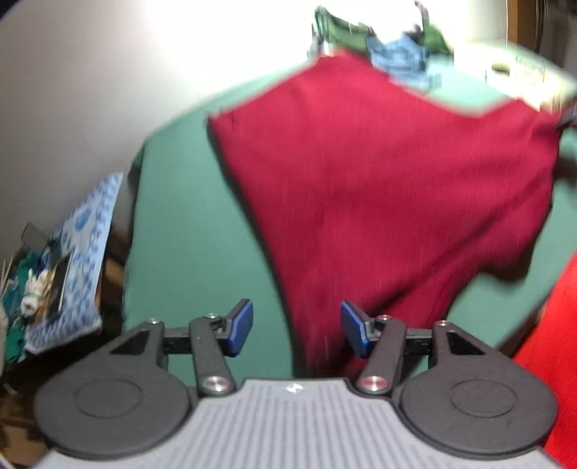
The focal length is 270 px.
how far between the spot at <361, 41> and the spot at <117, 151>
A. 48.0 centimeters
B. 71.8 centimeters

B.

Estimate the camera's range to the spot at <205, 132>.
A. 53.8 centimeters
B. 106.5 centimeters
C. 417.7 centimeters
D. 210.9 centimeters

A.

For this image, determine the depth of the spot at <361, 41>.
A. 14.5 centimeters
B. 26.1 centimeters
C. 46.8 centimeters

C.

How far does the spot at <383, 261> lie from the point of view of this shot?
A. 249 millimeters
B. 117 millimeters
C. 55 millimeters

A.

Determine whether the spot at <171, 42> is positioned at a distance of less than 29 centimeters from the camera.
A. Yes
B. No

B.

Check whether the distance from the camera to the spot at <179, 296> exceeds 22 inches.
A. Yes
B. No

B.

